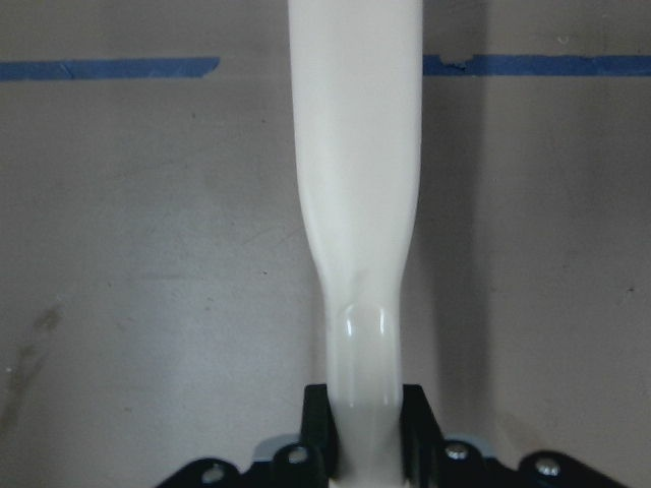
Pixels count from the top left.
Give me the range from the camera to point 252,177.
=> Its depth is about 24.9 centimeters.
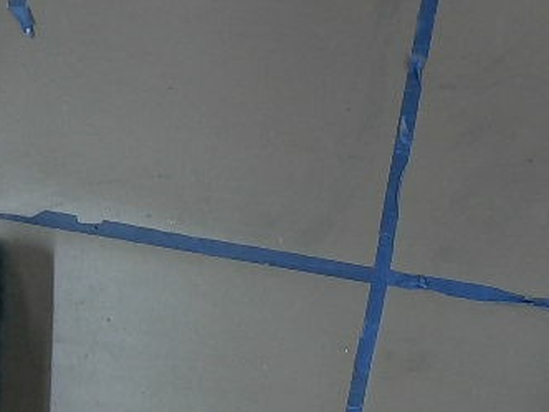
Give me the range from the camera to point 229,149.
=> Its depth is about 47.9 centimeters.
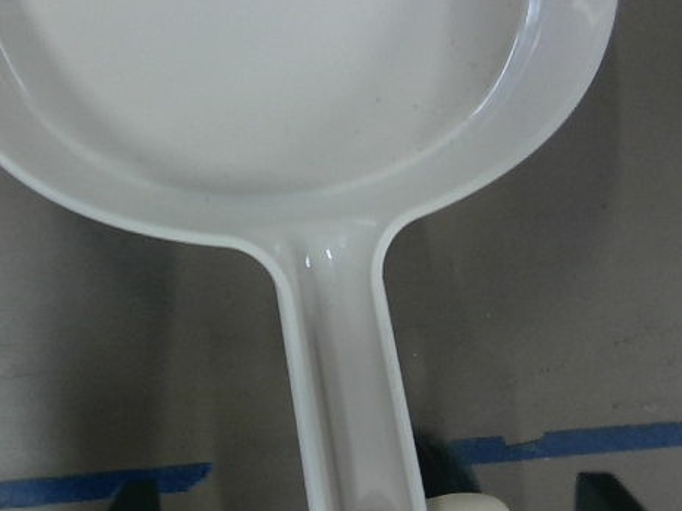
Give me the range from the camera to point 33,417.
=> Its depth is about 24.5 centimeters.
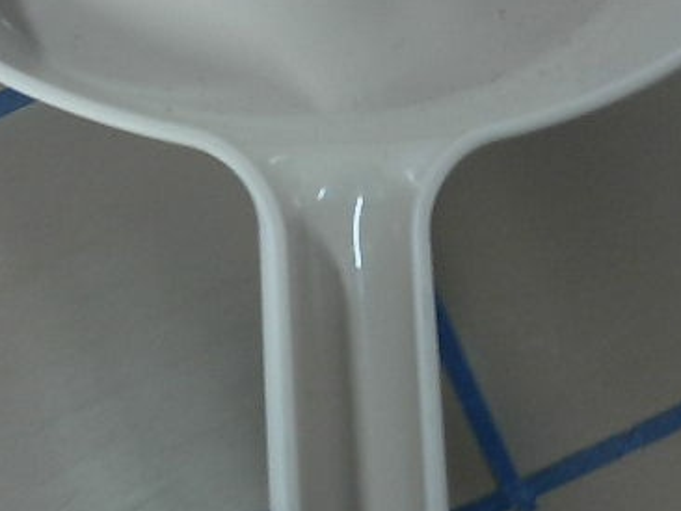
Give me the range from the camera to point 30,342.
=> Its depth is about 35.6 centimeters.
